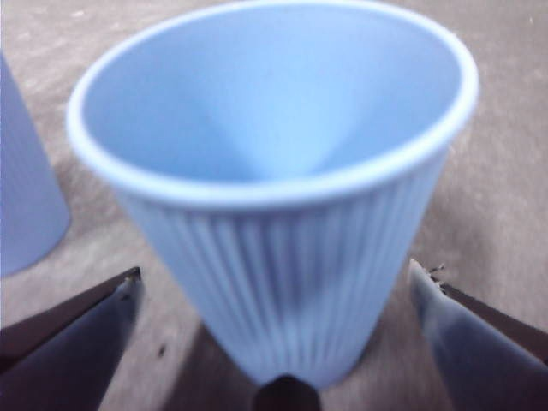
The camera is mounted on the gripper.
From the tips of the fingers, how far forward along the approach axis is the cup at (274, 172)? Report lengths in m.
0.022 meters
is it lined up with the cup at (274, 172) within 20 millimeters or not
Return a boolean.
false
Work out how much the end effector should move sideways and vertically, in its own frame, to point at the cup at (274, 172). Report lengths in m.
left: 0.002 meters / up: 0.032 meters
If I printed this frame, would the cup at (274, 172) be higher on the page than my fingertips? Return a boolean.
true
